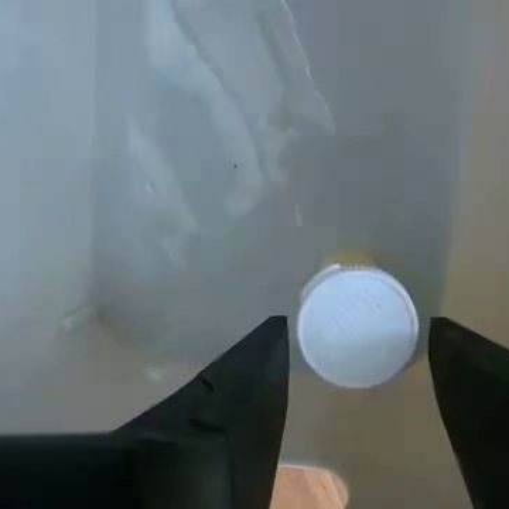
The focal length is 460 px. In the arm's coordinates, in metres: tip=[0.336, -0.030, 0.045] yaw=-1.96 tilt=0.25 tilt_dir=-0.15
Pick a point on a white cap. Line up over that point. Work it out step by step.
White cap: pixel (357, 325)
Spot straight below the gripper: (365, 334)
Error right in the picture ≈ -0.002 m
Error up in the picture ≈ 0.004 m
Picture right, in the arm's axes = (cos(yaw), sin(yaw)) = (cos(-1.96), sin(-1.96)) = (-0.379, -0.925)
Picture up, in the arm's axes = (-sin(yaw), cos(yaw)) = (0.925, -0.379)
Move = error right * picture right + error up * picture up = -0.002 * (-0.379, -0.925) + 0.004 * (0.925, -0.379) = (0.004, 0.000) m
New position = tip + move = (0.336, -0.030) + (0.004, 0.000) = (0.340, -0.030) m
Distance to move = sqrt(0.004^2 + 0.000^2) = 0.004 m
Lined up to begin with (within 0.02 m)? 0.004 < 0.02, so yes
